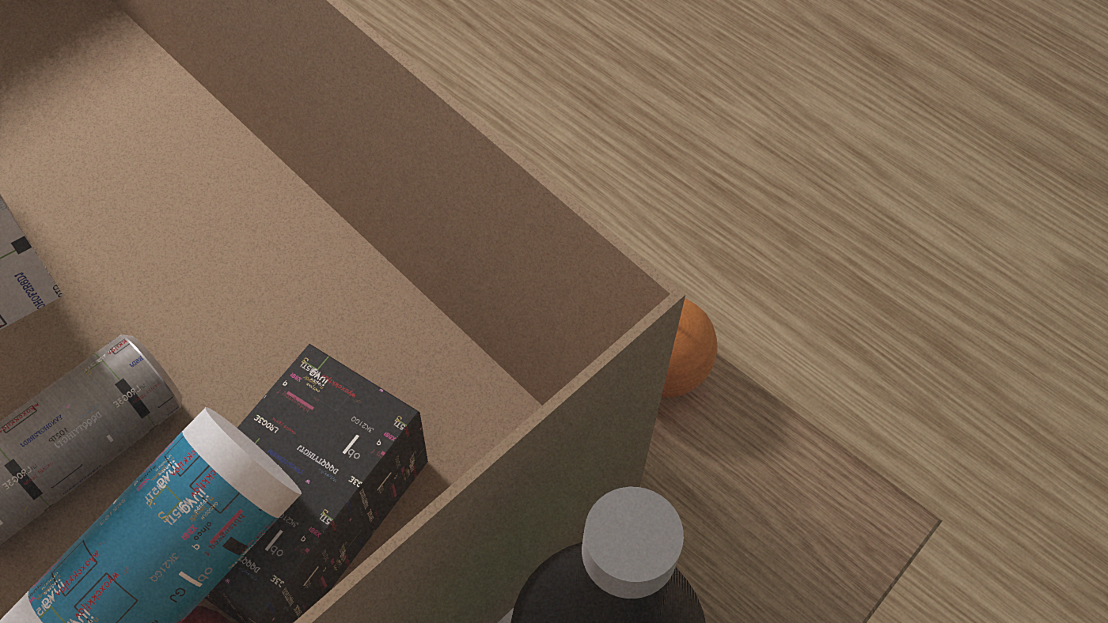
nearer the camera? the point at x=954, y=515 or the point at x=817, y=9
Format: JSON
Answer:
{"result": "point at x=954, y=515"}
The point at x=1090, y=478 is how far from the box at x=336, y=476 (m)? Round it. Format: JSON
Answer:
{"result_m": 1.4}
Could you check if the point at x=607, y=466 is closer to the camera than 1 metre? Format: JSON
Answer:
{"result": true}
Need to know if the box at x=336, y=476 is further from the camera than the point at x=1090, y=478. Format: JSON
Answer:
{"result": false}
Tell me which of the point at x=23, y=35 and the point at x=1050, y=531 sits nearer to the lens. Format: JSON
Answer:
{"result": "point at x=23, y=35"}
